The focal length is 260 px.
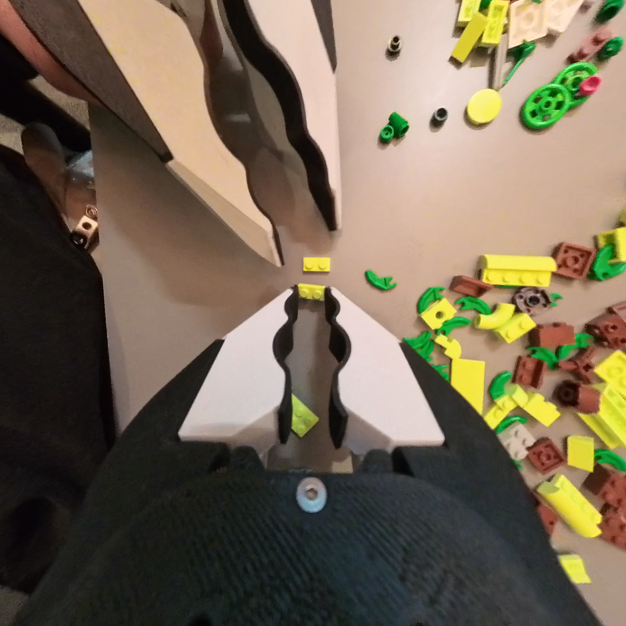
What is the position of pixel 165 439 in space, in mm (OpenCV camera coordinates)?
(-35, 30, 63)

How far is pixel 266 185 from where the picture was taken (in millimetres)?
160

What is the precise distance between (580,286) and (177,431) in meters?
0.199

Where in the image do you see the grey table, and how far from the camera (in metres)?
(440, 203), 0.148 metres

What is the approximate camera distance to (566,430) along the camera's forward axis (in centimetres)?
15.1

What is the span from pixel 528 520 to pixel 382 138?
0.165m

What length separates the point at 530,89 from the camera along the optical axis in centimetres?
13.5

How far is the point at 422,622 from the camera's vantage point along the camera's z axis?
0.121 feet

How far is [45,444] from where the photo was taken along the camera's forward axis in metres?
0.151

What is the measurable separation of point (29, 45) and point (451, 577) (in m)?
0.197

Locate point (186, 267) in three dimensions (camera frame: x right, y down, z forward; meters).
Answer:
(-0.083, -0.030, 0.174)

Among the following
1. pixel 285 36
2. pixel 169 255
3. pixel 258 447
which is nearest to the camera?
pixel 258 447

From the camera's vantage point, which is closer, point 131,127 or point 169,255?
point 131,127

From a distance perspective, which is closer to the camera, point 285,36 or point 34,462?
point 285,36

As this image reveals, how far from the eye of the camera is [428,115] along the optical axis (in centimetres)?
14.4

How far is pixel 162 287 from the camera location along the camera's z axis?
17.8 centimetres

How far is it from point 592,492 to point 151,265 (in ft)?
0.976

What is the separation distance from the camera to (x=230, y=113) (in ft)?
0.521
